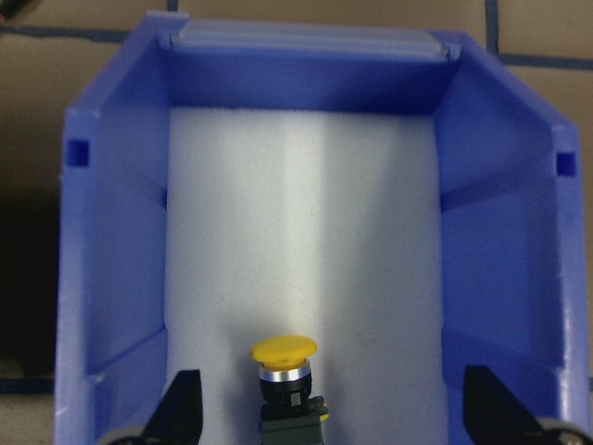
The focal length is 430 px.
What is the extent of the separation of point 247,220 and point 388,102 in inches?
4.59

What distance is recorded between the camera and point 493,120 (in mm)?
219

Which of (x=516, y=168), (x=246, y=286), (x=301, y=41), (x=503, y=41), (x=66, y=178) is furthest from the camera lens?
(x=503, y=41)

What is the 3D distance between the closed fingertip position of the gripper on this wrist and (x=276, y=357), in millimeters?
78

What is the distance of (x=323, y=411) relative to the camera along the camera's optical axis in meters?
0.236

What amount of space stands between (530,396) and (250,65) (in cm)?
21.9

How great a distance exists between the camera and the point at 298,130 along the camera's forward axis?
278 mm

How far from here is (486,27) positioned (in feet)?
1.074

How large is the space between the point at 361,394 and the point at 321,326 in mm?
48

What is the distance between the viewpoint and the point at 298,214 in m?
0.273

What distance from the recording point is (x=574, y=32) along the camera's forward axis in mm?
331

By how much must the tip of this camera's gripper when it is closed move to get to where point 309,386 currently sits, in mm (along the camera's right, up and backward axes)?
(-5, -32, -76)

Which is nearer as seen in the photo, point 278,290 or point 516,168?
point 516,168

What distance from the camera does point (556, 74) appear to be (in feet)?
1.072

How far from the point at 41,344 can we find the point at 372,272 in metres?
0.221

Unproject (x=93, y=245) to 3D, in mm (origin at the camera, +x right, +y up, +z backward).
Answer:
(-75, -8, -158)

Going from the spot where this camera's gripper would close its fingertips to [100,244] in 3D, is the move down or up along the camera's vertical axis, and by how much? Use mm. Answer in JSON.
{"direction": "up", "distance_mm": 49}

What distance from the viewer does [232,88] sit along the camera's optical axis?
10.29 inches

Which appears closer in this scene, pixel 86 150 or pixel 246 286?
pixel 86 150

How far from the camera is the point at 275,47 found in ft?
0.793

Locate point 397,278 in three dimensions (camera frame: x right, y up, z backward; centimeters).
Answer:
(6.3, -3.5, -27.3)

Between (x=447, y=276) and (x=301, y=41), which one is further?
(x=447, y=276)

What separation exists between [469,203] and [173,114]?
186 mm

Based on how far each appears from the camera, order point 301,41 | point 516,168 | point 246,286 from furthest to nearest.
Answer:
point 246,286
point 301,41
point 516,168

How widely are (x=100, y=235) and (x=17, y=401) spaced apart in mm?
191

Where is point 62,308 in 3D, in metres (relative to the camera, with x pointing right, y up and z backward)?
(-0.083, -0.030, -0.152)

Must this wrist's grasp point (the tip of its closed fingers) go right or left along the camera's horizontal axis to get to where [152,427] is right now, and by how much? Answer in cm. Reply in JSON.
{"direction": "left", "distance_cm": 4.9}
